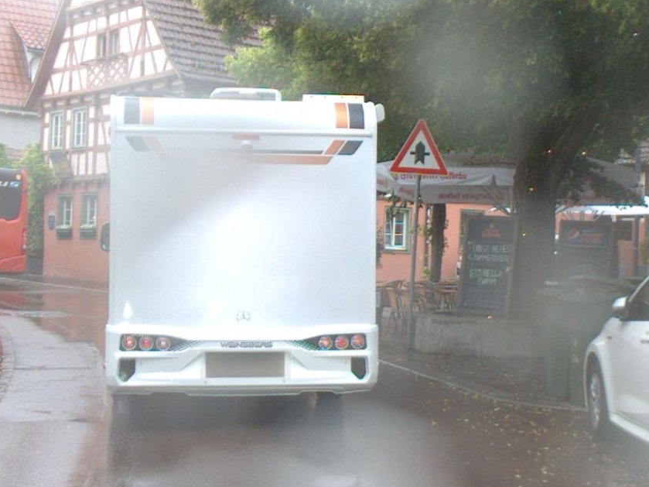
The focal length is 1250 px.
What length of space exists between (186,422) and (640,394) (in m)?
3.52

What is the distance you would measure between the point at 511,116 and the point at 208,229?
28.4ft

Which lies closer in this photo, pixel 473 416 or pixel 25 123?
pixel 473 416

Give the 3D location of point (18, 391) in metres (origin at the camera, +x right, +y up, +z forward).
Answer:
(-3.02, -1.39, 12.39)

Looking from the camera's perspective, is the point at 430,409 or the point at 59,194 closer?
the point at 430,409

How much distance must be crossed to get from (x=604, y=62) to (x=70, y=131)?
89.1 ft

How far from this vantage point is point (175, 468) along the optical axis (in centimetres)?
985

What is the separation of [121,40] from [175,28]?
3.13 m

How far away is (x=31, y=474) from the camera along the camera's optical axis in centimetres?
817

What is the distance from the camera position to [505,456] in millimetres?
8923

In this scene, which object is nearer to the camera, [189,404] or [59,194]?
[189,404]

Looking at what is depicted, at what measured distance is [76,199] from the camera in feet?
127

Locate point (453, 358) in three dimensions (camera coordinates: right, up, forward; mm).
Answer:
(1678, -1423, 16220)

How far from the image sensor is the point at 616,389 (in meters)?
9.28

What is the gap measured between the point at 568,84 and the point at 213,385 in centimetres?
810

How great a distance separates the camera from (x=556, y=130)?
57.4 feet

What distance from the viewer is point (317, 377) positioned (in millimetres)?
10028

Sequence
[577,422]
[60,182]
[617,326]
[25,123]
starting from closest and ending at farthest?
[617,326]
[577,422]
[60,182]
[25,123]

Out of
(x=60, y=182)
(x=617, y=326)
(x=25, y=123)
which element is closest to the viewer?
(x=617, y=326)

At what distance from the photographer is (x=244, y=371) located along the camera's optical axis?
991cm

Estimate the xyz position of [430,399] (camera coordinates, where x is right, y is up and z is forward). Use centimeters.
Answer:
(102, -143, 1199)

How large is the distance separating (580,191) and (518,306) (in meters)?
2.12

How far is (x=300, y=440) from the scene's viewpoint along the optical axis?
32.5ft
